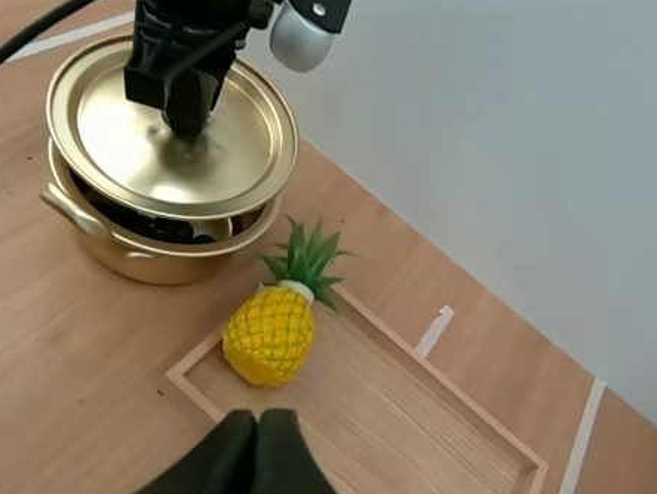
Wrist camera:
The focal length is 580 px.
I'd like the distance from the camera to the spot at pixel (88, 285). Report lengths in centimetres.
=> It's roughly 41.2 cm from the lens.
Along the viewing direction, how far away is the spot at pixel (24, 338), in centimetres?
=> About 37.0 cm.
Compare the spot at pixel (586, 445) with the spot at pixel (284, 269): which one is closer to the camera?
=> The spot at pixel (284, 269) is closer.
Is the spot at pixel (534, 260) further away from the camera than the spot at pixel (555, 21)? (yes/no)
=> Yes.
